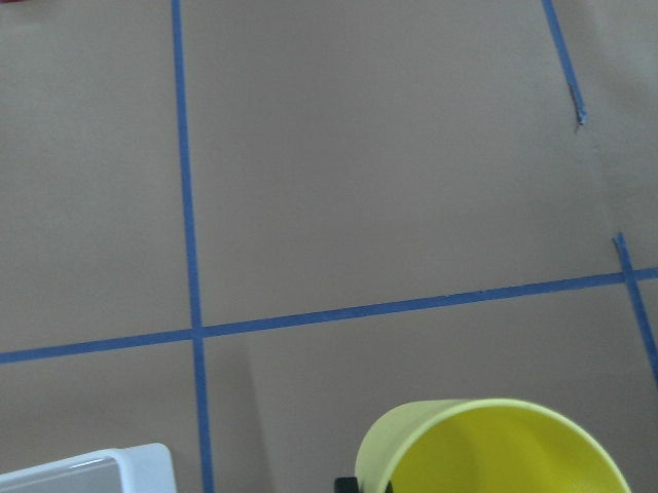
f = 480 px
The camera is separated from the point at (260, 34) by 518 mm.
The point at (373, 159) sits 477 mm from the camera.
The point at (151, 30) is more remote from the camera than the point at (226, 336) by 85 mm.
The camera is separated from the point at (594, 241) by 445 mm.
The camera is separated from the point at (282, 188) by 475 mm.
